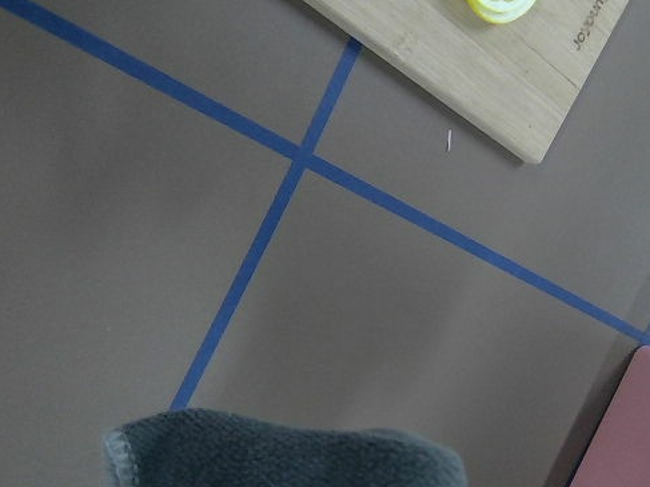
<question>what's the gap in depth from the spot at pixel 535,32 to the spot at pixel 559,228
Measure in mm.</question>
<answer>72</answer>
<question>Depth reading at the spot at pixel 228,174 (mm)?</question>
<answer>390</answer>
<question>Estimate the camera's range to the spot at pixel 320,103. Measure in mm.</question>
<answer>402</answer>
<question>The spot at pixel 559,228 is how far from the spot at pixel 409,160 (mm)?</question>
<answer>158</answer>
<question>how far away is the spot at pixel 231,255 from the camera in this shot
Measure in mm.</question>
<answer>402</answer>
